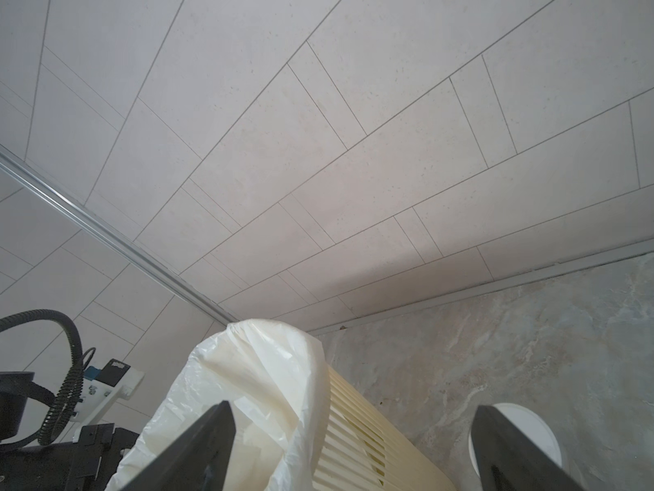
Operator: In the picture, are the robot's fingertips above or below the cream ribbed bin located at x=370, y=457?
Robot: above
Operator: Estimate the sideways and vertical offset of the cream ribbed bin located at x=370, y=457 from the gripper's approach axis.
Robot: right: 0.5 in, down: 5.4 in
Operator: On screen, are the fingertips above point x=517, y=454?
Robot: yes
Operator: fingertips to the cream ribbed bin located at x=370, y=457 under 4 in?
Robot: no
